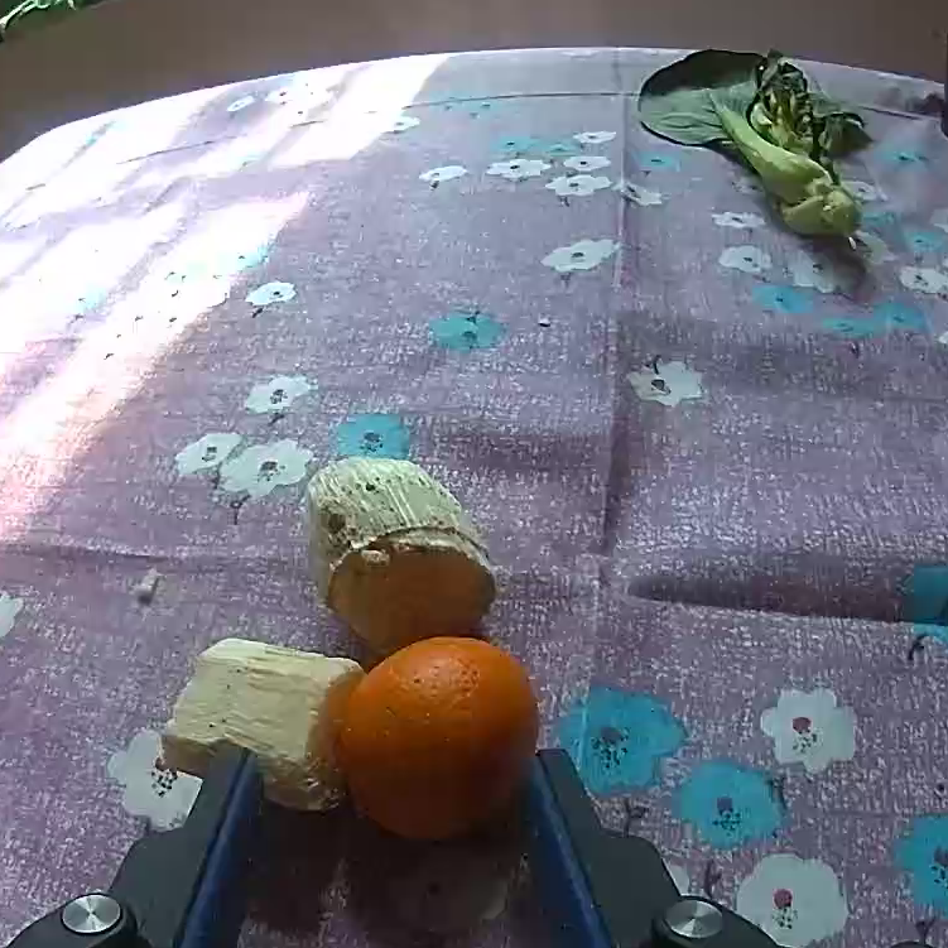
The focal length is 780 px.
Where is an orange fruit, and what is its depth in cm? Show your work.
Location: (441, 721)
Opposite edges: (342, 770), (535, 705)
Span in the image = sqrt((535 - 342)^2 + (770 - 705)^2) = 204 px
Actual span: about 3.4 cm
Distance = focal length * actual span / span in the image = 780 * 3.4 / 204 = 13.0 cm
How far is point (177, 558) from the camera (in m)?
0.20
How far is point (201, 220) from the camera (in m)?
0.35
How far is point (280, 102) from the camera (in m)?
0.45
